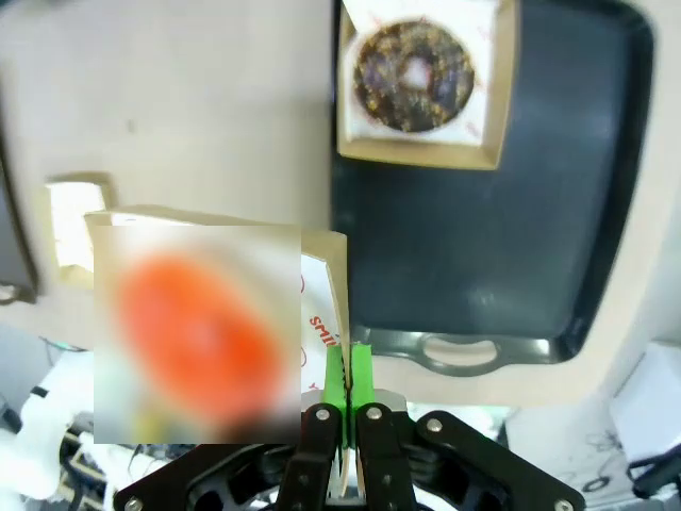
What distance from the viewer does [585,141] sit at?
29.5 cm

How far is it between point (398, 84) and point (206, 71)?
7.11 inches

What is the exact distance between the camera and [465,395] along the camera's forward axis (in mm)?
465

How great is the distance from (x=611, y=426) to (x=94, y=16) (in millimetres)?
2511

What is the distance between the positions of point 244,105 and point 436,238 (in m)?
0.220

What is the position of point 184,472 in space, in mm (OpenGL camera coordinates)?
(-38, -49, -77)

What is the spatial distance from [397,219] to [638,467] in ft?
5.817

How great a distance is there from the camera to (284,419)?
0.102 meters

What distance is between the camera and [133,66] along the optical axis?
0.314 metres

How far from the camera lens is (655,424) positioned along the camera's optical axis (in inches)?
46.78

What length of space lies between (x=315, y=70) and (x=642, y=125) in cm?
29.9

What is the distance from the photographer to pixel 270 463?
0.308 ft

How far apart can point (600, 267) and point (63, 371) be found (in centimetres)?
98.5

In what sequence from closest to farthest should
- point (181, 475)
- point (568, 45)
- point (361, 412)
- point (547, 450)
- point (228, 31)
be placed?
point (181, 475) → point (361, 412) → point (568, 45) → point (228, 31) → point (547, 450)

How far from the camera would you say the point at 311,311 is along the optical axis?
14.5 centimetres

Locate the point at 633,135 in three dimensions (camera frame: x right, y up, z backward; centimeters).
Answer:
(26.4, 11.8, -26.9)

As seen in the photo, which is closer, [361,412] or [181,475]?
[181,475]

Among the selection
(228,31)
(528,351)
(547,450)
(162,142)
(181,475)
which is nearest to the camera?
(181,475)

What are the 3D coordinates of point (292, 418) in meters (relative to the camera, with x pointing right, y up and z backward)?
(-0.015, -0.044, -0.103)

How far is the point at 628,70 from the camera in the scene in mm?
253

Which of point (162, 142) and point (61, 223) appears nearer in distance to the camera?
point (162, 142)

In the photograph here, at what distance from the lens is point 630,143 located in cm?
27.5

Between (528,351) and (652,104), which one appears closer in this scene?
(652,104)
